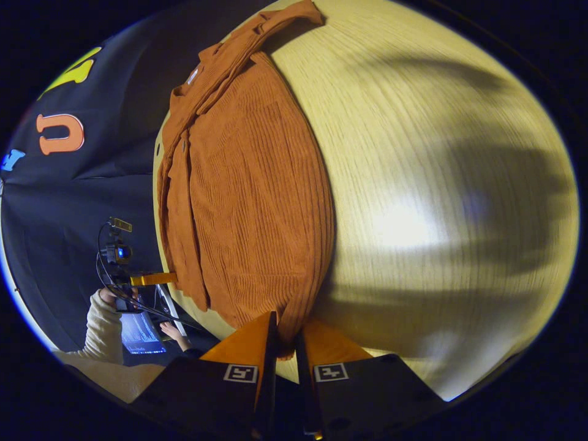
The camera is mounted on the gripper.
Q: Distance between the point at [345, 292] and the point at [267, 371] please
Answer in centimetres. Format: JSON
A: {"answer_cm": 7.1}
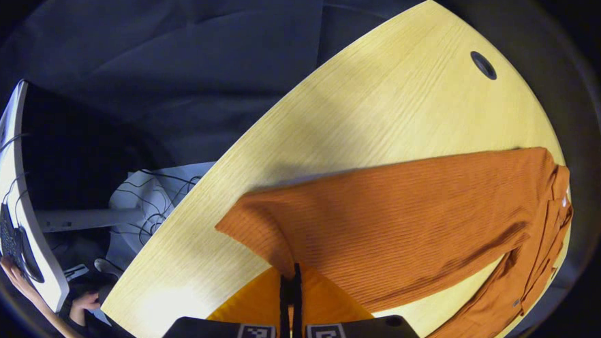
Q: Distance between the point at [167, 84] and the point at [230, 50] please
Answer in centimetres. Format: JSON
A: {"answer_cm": 23.0}
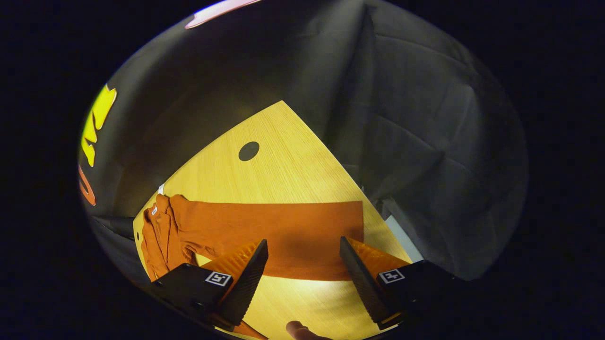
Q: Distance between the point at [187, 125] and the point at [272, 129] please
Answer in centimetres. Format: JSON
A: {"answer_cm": 24.8}
